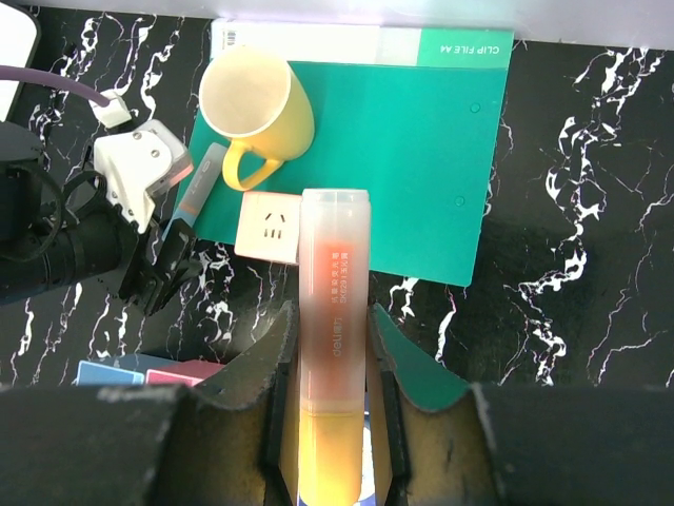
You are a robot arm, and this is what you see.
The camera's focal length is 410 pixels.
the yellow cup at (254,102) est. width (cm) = 8.6
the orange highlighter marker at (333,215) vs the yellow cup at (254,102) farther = yellow cup
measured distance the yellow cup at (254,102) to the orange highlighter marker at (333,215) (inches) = 11.7
